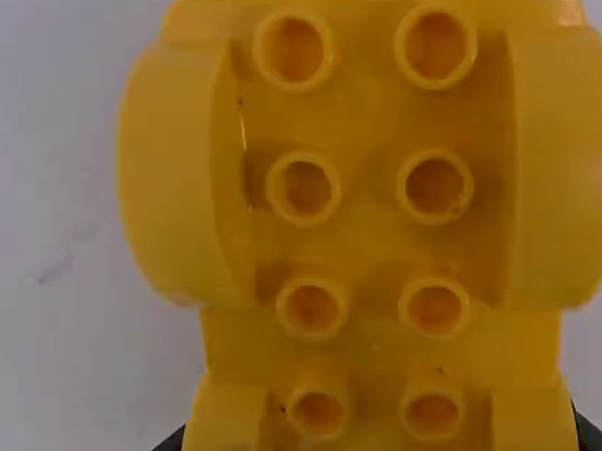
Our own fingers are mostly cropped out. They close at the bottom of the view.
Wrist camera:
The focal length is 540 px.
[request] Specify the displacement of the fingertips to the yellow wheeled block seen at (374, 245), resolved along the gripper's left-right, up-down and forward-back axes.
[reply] left: 0.1 cm, up: 4.2 cm and back: 0.6 cm
